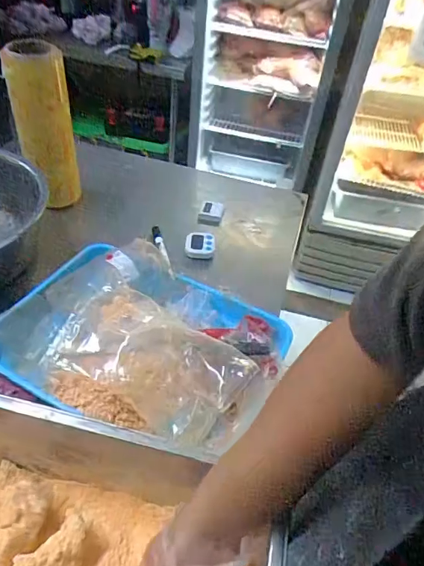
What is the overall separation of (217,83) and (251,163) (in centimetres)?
43.4

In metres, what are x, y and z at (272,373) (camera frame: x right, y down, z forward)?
(0.091, 0.135, 0.639)

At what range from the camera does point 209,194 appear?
1.279 metres

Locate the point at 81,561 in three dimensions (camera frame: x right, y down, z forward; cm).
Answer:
(-13.7, 29.3, 45.7)

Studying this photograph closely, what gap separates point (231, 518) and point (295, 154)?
2074mm

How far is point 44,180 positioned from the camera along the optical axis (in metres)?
0.917

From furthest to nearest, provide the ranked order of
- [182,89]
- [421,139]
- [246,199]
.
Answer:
[182,89]
[421,139]
[246,199]

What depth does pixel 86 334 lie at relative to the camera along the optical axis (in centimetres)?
64.2

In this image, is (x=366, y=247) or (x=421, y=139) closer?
(x=421, y=139)

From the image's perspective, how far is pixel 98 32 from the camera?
79.94 inches

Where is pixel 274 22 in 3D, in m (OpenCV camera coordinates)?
(0.302, -1.262, 2.069)

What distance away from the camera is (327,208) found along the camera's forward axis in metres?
2.131

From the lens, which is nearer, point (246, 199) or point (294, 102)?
point (246, 199)

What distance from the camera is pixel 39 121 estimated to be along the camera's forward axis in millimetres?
887

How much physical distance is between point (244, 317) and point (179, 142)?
1.801 meters

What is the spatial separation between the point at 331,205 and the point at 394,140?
412 mm

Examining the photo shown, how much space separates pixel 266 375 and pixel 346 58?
1674 mm

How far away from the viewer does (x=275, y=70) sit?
2.013 meters

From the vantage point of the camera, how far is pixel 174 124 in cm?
219.0

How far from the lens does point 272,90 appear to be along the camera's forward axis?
201.4 centimetres

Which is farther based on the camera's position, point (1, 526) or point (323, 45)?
point (323, 45)

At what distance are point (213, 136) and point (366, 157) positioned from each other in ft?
2.457

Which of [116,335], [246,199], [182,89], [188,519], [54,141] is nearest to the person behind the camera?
[188,519]
